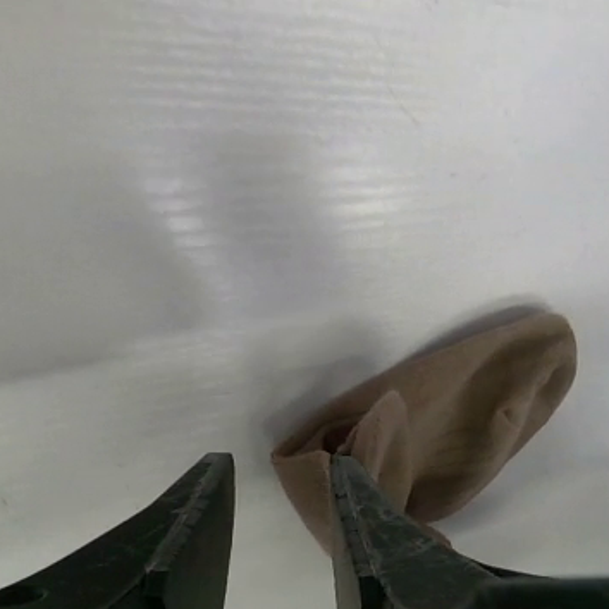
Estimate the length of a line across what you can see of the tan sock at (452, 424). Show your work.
Physical span: about 11.1 cm
Endpoints: (292, 505), (575, 363)
Apparent span = sqrt((575 - 292)^2 + (505 - 363)^2) = 317 px
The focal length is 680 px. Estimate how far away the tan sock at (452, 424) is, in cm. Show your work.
Depth = focal length * physical span / apparent span = 680 * 11.1 / 317 = 23.8 cm
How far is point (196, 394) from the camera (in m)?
0.187
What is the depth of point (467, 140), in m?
0.180
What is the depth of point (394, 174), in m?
0.176
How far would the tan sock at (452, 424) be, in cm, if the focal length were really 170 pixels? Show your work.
Depth = focal length * physical span / apparent span = 170 * 11.1 / 317 = 6.0 cm
